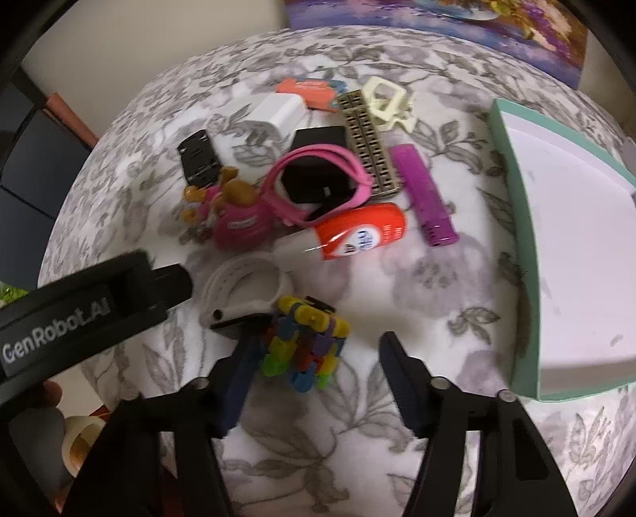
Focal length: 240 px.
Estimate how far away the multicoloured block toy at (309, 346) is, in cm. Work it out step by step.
Physical span ≈ 3.9 cm
Endpoints: (268, 329), (338, 358)
Span in pixels = sqrt((338 - 268)^2 + (358 - 329)^2) = 76 px
Depth = focal length * physical span / span in pixels = 240 * 3.9 / 76 = 12.3 cm
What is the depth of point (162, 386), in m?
0.147
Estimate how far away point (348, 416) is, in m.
0.119
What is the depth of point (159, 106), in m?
0.305
